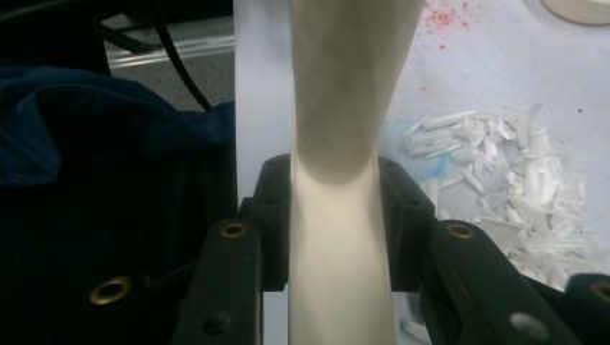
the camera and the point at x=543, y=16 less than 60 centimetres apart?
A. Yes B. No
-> A. Yes
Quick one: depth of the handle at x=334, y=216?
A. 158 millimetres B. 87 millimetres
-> B. 87 millimetres
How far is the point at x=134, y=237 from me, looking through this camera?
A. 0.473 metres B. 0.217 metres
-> B. 0.217 metres
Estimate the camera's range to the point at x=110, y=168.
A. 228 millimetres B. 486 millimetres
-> A. 228 millimetres
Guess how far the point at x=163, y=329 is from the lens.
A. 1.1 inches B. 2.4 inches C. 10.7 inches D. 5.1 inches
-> B. 2.4 inches
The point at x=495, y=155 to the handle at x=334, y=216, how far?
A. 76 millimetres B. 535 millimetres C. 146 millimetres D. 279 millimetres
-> C. 146 millimetres
